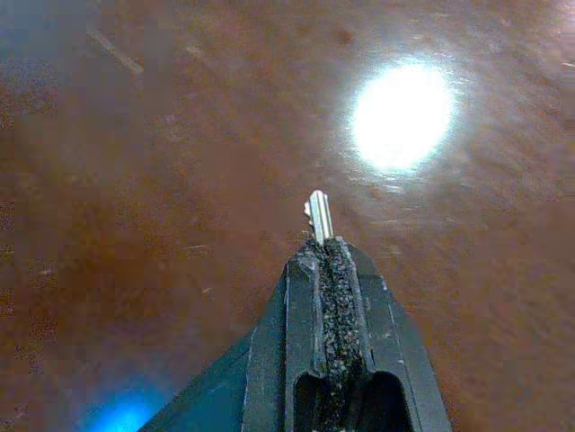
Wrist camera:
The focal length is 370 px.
From where the picture was taken, point (355,141) is about 142 mm away.
The vector from point (129,326) to the key at (317,216) has a length of 72 mm.
In the comparison between the key at (317,216) and point (340,179), the closer to the camera is the key at (317,216).
Relative to the camera, point (502,174) sits at a depth of 133 mm.
Comparing point (384,149) with point (129,326), the object at greater depth is point (384,149).
Subtracting the depth of point (408,389) from that of point (337,151) gives 80 mm.
Measured in 3D, the distance from point (408,389) to point (337,151) is 96 mm.
The distance separating point (384,149) and point (355,141) is roughly 12 mm.
